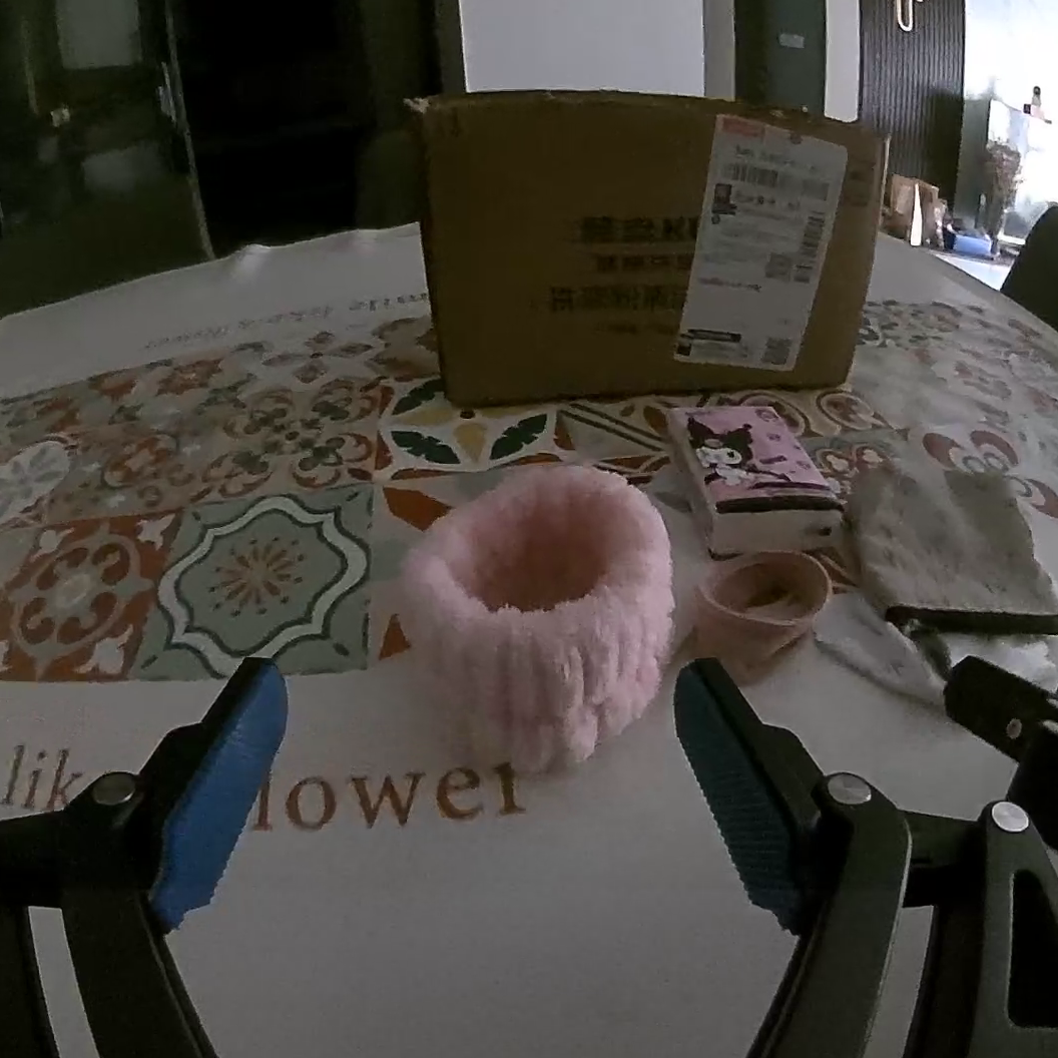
<question>Suppose the patterned cloth at 177,517 gets nudged to the right in the picture; would it end up more centred?</question>
<answer>yes</answer>
<question>Imagine looking back at the camera from the far side of the scene. Would the pink tissue pack be on your right or left compared to the pink fluffy headband?</question>
<answer>left</answer>
<question>If I'm looking into the lens and want the pink fluffy headband moved next to the pink tissue pack, do I move it to my left or right?</question>
<answer>left</answer>
<question>For the part of the patterned cloth at 177,517 to be kept by the crop, which half of the frame should be trimmed off, right or left?</question>
<answer>right</answer>
